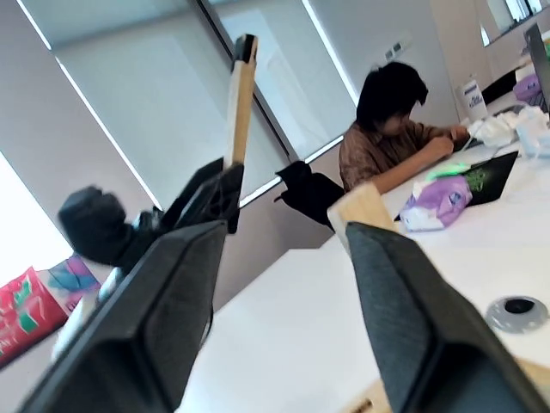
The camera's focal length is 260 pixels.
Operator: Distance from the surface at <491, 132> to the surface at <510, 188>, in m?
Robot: About 0.303 meters apart.
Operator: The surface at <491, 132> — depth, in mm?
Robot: It's about 736 millimeters away.
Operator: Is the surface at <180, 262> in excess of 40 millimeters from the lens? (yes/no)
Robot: Yes.
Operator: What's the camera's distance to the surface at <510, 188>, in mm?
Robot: That's 532 millimeters.
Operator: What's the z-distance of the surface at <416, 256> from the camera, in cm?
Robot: Its depth is about 7.0 centimeters.
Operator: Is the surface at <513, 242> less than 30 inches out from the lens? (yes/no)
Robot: Yes.
